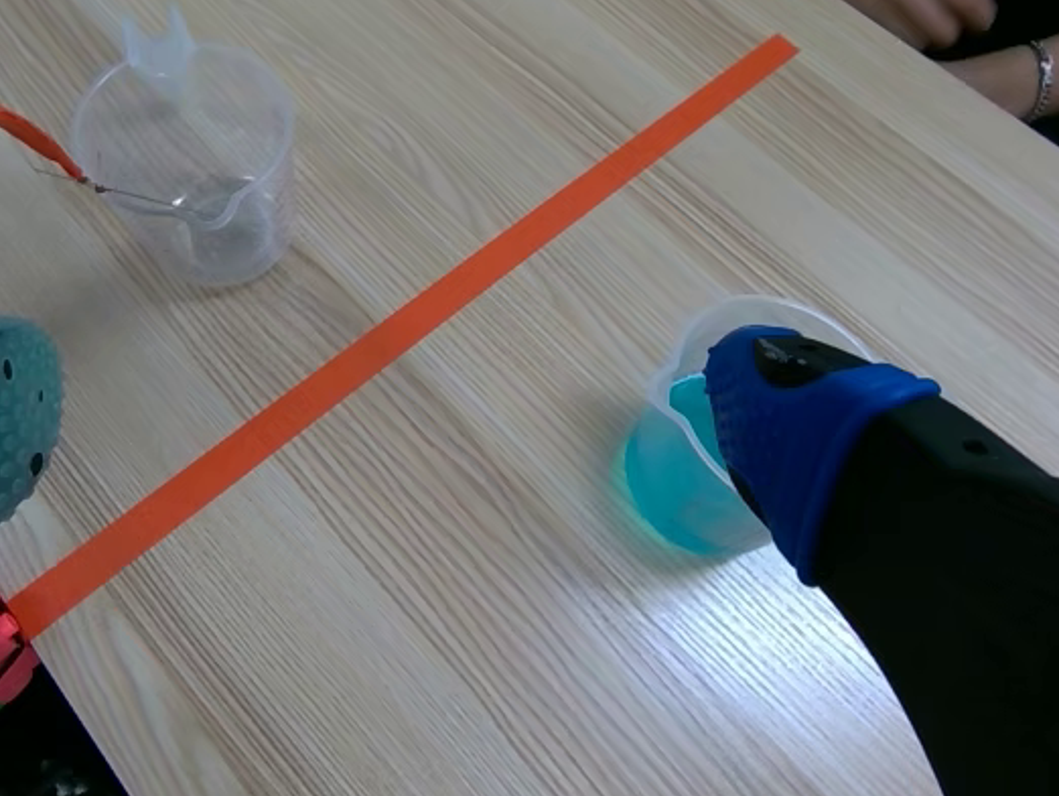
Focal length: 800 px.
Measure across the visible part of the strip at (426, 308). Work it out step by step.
Actual span ≈ 53.6 cm
Opposite edges: (19, 621), (781, 36)
Span in pixels = √((781 - 19)² + (621 - 36)²) = 961 px
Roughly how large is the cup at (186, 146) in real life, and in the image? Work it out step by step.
Actual span ≈ 9.9 cm
Opposite edges: (89, 89), (292, 209)
Span in pixels = √((292 - 89)² + (209 - 89)²) = 236 px
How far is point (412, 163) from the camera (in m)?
0.448
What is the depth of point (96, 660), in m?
0.323
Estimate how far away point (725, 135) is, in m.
0.474
